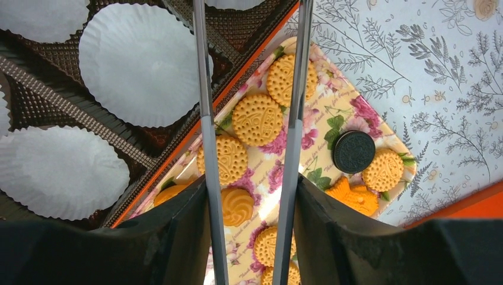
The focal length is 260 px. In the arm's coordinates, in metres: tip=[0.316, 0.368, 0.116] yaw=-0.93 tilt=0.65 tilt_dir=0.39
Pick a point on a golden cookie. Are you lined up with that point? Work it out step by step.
Golden cookie: at (257, 114)
Where the gripper would land if it went straight down: (235, 141)
Error right in the picture ≈ 0.022 m
Error up in the picture ≈ 0.024 m
Picture right, in the arm's axes = (cos(yaw), sin(yaw)) = (cos(-0.93), sin(-0.93)) = (0.598, -0.802)
Picture up, in the arm's axes = (-sin(yaw), cos(yaw)) = (0.802, 0.598)
Move = error right × picture right + error up × picture up = 0.022 × (0.598, -0.802) + 0.024 × (0.802, 0.598) = (0.032, -0.003) m
Goal = tip + move = (0.316, 0.368) + (0.032, -0.003) = (0.348, 0.365) m
Distance to move = √(0.032² + (-0.003)²) = 0.032 m
Lined up (within 0.02 m)? 0.032 ≥ 0.02, so no
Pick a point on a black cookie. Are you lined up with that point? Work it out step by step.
Black cookie: at (353, 151)
Where the gripper would land if it went straight down: (235, 141)
Error right in the picture ≈ 0.123 m
Error up in the picture ≈ -0.018 m
Picture right, in the arm's axes = (cos(yaw), sin(yaw)) = (cos(-0.93), sin(-0.93)) = (0.598, -0.802)
Picture up, in the arm's axes = (-sin(yaw), cos(yaw)) = (0.802, 0.598)
Move = error right × picture right + error up × picture up = 0.123 × (0.598, -0.802) + (-0.018) × (0.802, 0.598) = (0.059, -0.109) m
Goal = tip + move = (0.316, 0.368) + (0.059, -0.109) = (0.375, 0.259) m
Distance to move = √(0.059² + (-0.109)²) = 0.124 m
Lined up (within 0.02 m)? 0.124 ≥ 0.02, so no
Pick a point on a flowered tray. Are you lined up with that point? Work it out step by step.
Flowered tray: at (339, 112)
Where the gripper would land if it went straight down: (235, 141)
Error right in the picture ≈ 0.110 m
Error up in the picture ≈ 0.022 m
Picture right, in the arm's axes = (cos(yaw), sin(yaw)) = (cos(-0.93), sin(-0.93)) = (0.598, -0.802)
Picture up, in the arm's axes = (-sin(yaw), cos(yaw)) = (0.802, 0.598)
Move = error right × picture right + error up × picture up = 0.110 × (0.598, -0.802) + 0.022 × (0.802, 0.598) = (0.083, -0.075) m
Goal = tip + move = (0.316, 0.368) + (0.083, -0.075) = (0.399, 0.293) m
Distance to move = √(0.083² + (-0.075)²) = 0.112 m
Lined up (within 0.02 m)? 0.112 ≥ 0.02, so no
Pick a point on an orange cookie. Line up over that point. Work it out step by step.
Orange cookie: at (236, 197)
Where the gripper would land if it went straight down: (235, 141)
Error right in the picture ≈ 0.001 m
Error up in the picture ≈ -0.058 m
Picture right, in the arm's axes = (cos(yaw), sin(yaw)) = (cos(-0.93), sin(-0.93)) = (0.598, -0.802)
Picture up, in the arm's axes = (-sin(yaw), cos(yaw)) = (0.802, 0.598)
Move = error right × picture right + error up × picture up = 0.001 × (0.598, -0.802) + (-0.058) × (0.802, 0.598) = (-0.046, -0.035) m
Goal = tip + move = (0.316, 0.368) + (-0.046, -0.035) = (0.270, 0.333) m
Distance to move = √((-0.046)² + (-0.035)²) = 0.058 m
Lined up to begin with (within 0.02 m)? 0.058 ≥ 0.02, so no
